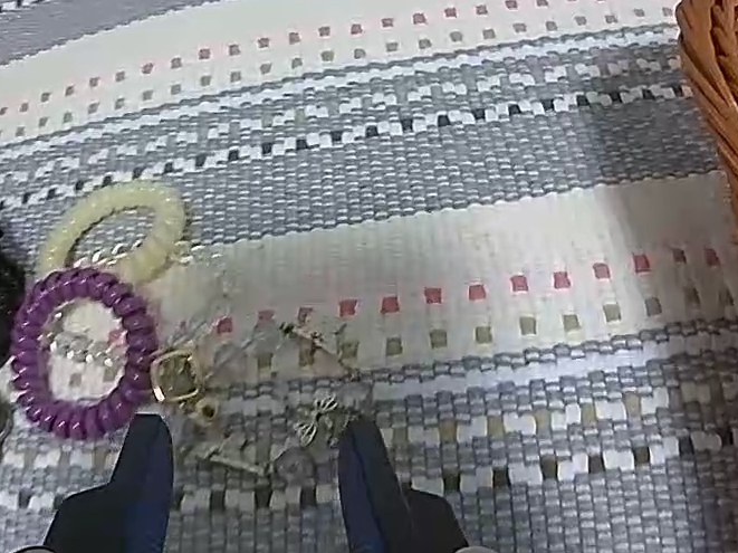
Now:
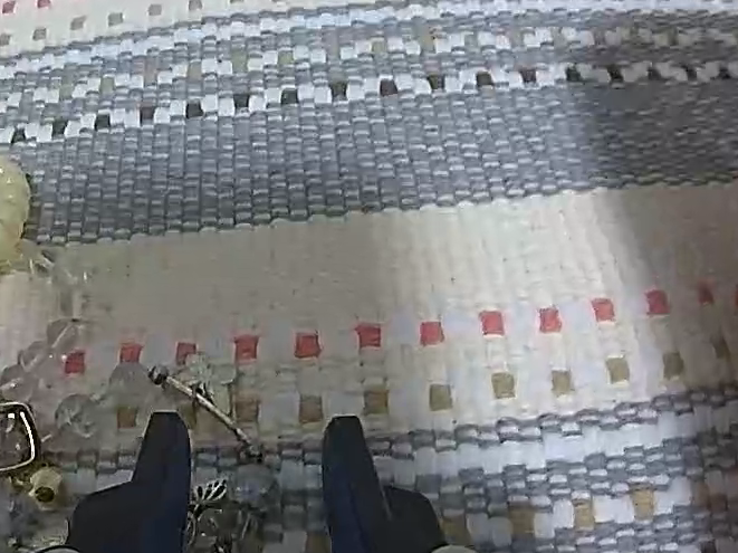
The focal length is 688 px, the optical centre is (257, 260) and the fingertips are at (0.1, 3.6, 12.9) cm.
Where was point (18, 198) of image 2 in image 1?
[177, 212]
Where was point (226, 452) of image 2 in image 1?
[335, 378]
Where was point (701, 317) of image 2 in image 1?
[676, 273]
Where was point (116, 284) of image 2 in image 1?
[253, 270]
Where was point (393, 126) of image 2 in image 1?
[448, 149]
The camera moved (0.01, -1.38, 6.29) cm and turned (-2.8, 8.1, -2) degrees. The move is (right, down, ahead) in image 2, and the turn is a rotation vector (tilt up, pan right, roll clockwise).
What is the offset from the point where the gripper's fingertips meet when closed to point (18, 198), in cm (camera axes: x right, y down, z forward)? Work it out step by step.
In image 1: (177, 212)
Lens distortion: too large to triangulate
Estimated depth ≈ 16.1 cm
Right of the camera ≈ -5.9 cm
Down from the camera ≈ -1.5 cm
Offset = (right, down, depth) - fingertips = (-5.9, -1.5, 16.1) - (0.1, 3.6, 12.9) = (-6.0, -5.1, 3.2) cm
Between the fingers? no
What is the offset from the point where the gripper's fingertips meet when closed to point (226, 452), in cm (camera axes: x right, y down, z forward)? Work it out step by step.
In image 1: (335, 378)
Lens distortion: small
With the camera's turn undone = (335, 378) rotated by (2.8, -8.1, 2) degrees = (234, 344)
Disparity in y = 344 - 452 = -108 px
Pixels from centre = 344 - 260 = 84 px
Depth = (focal length × move down - pixels from centre × move ahead) / disparity = (688 × (-1.38) - 84 × 6.29) / (-108) = (-949.44 - 528.36) / (-108) = -1477.8 / (-108) = 13.7 cm
Right of the camera = (x - centre x) × depth / focal length = (226 - 257) × 13.7 / 688 = -0.6 cm
Down from the camera = (y - centre y) × depth / focal length = (452 - 260) × 13.7 / 688 = 3.8 cm
Offset = (right, down, depth) - fingertips = (-0.6, 3.8, 13.7) - (0.1, 3.6, 12.9) = (-0.7, 0.2, 0.8) cm
Between the fingers? maybe
